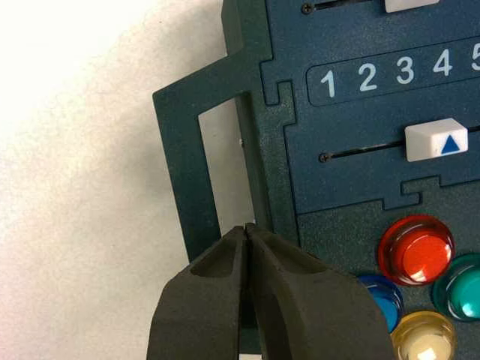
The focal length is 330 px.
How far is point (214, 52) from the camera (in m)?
0.207
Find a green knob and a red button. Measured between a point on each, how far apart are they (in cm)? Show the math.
Green knob: pixel (469, 290), depth ≈ 14.0 cm
Red button: pixel (416, 247), depth ≈ 13.4 cm
Gap across the image ≈ 3.4 cm
Depth gap = 14.0 − 13.4 = 0.6 cm
Total distance = √(gap across the image² + depth gap²) = √(3.4² + 0.6²) = 3.5 cm
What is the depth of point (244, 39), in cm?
12.3
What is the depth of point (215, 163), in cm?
22.1
